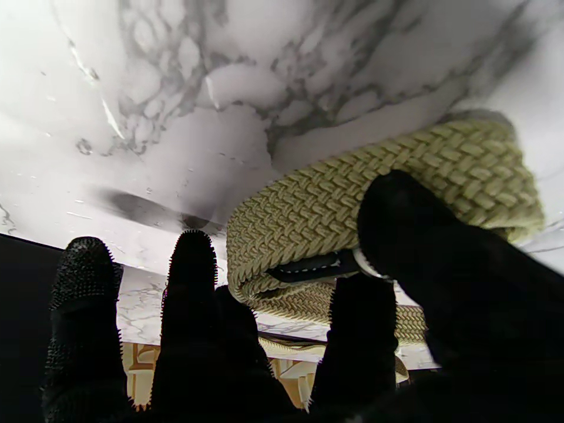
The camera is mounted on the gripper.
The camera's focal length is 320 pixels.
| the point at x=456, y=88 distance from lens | 0.09 metres |
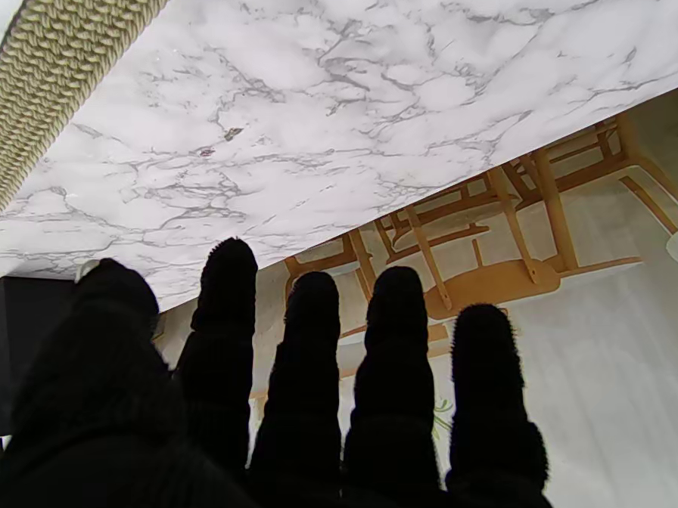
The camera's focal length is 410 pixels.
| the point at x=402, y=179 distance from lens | 0.40 metres |
